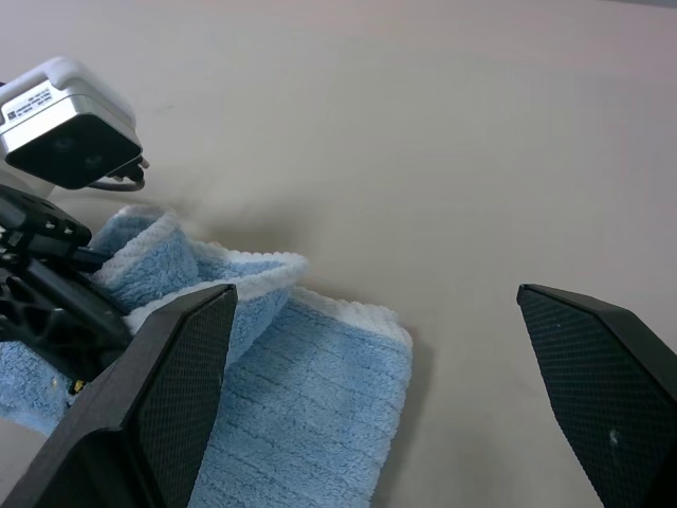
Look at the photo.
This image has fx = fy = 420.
**Question:** am i right that the point at column 314, row 461 is further from camera than the point at column 526, row 294
**Answer:** yes

**Question:** What's the length of the vector from the point at column 415, row 339 to the point at column 242, row 437? [millimetres] Leave out the unit.
**Answer:** 88

**Question:** Do you think the point at column 601, row 481 or the point at column 242, row 437 is closer to the camera?
**Answer:** point at column 601, row 481

**Question:** Checking: how far is the point at column 415, row 339 from my camera right now? [millimetres] Leave out the unit.
**Answer:** 195

**Question:** Between the point at column 314, row 461 and the point at column 72, row 178, what's the distance? [millimetres] Leave out the unit.
**Answer:** 151

**Question:** how far is it the point at column 526, row 294 to the point at column 141, row 290
[millimetres] Leave out the unit.
**Answer:** 142

**Question:** Depth reading at the point at column 141, row 290? [millimetres] Leave out the unit.
**Answer:** 167

**Question:** Give me the range from the camera to the point at column 72, row 178. [millimetres] Leave out the unit.
**Answer:** 174

